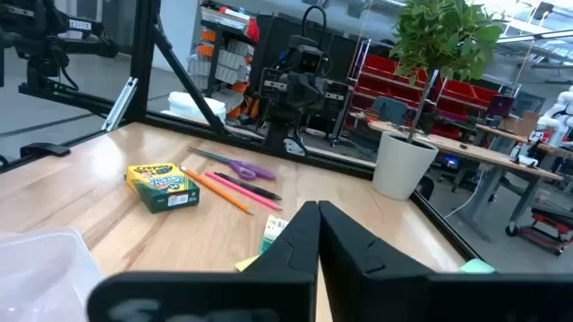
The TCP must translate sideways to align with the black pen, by 5 centimetres to the left.
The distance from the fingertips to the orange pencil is 43 centimetres.
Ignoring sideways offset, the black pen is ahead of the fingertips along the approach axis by 38 centimetres.
